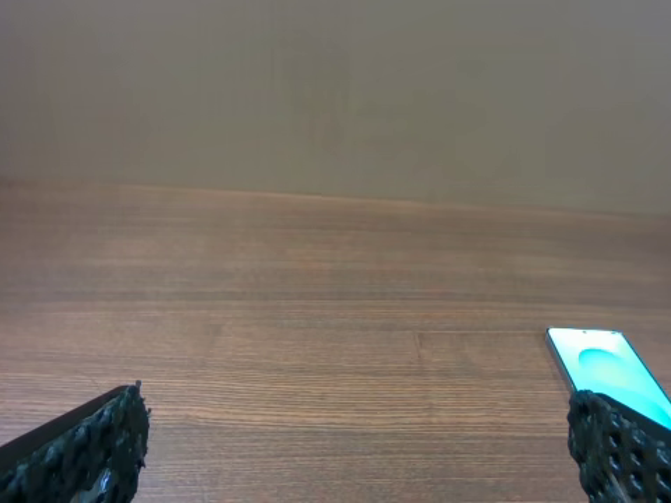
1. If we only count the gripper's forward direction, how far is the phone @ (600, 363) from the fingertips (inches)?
Approx. 8.6 in.
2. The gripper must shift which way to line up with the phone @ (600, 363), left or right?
My answer: right.
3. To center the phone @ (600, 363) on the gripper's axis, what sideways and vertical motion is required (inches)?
Move 7.4 in right and 6.7 in down.
